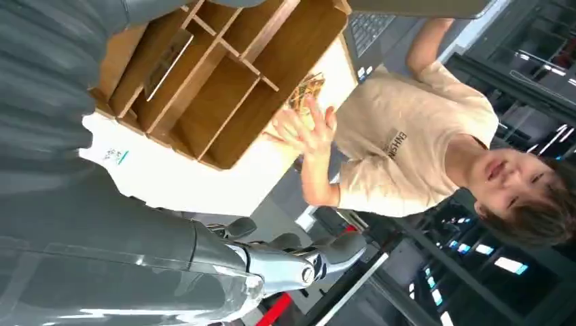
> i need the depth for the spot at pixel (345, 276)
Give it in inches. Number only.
38.8
